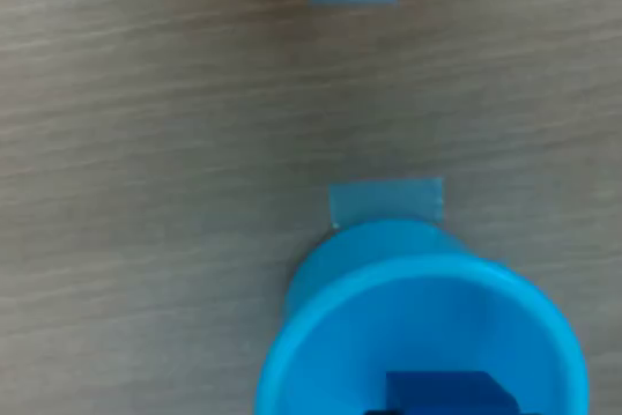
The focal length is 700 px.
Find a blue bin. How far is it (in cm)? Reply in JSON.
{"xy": [390, 297], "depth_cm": 27.8}
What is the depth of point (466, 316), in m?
0.277
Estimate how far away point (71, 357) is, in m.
0.284
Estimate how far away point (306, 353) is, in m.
0.275
